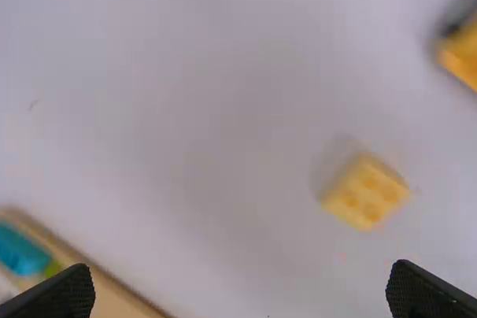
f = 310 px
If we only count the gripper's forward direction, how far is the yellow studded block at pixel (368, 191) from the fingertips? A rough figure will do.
9 centimeters.
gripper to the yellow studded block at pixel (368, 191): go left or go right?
Right.
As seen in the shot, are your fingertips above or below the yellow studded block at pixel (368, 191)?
Below.
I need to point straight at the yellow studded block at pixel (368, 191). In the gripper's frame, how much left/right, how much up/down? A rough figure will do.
Right by 8 centimeters; down by 2 centimeters.
